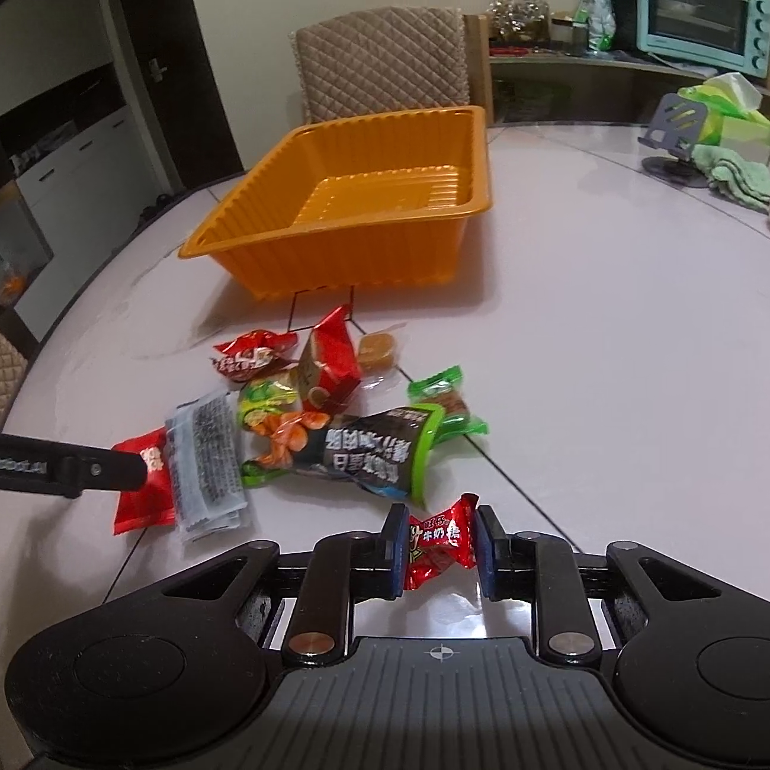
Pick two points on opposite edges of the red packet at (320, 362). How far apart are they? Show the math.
True size ≈ 3.1 cm
Opposite edges: (297, 366), (355, 356)
Size in pixels = √((355 - 297)² + (366 - 356)²) = 59 px
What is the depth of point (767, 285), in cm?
27.6
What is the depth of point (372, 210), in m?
0.380
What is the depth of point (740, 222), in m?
0.336
